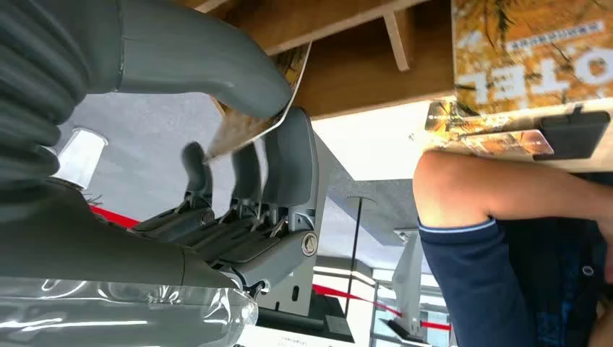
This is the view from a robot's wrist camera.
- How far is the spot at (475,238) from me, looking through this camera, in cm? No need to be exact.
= 36
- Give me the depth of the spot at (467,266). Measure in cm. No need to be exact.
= 36
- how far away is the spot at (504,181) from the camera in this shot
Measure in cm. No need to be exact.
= 34
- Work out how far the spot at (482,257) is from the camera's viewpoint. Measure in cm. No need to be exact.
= 36
